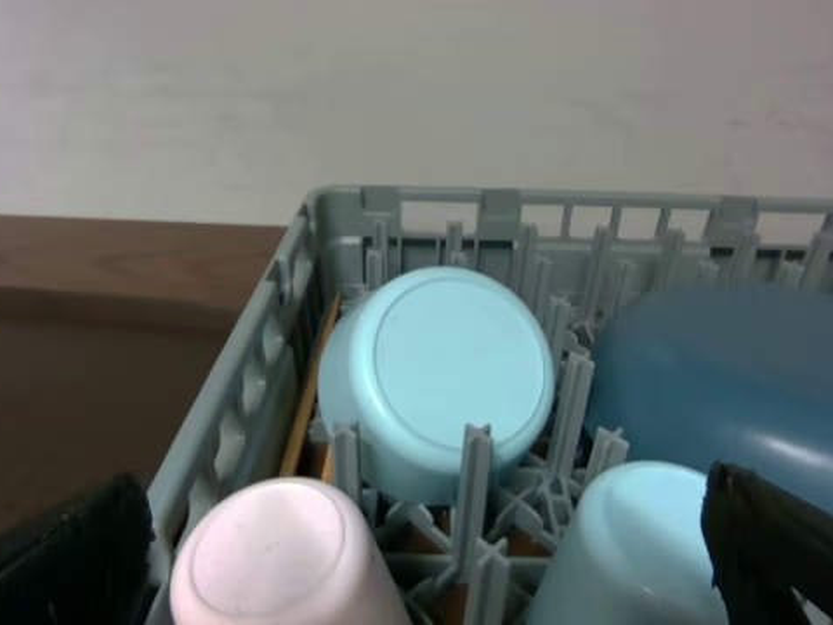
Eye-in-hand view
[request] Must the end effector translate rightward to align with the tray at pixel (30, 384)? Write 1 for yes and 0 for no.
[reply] 0
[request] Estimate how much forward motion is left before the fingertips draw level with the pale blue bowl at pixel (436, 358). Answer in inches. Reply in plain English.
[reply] Along the gripper's pointing direction, the pale blue bowl at pixel (436, 358) lies ahead of the fingertips by 5.8 inches.
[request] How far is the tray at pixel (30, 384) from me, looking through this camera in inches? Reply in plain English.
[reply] The tray at pixel (30, 384) has a depth from the camera of 14.9 inches.
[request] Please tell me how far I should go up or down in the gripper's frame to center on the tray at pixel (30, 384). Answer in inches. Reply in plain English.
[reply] The up/down offset of the tray at pixel (30, 384) from the tool axis, in the gripper frame, is 5.2 inches down.
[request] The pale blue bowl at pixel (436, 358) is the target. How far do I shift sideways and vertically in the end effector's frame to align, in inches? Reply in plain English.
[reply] In the end effector's frame, pointing the fingers straight at the pale blue bowl at pixel (436, 358) calls for a shift of 0.4 inches right and 2.1 inches down.
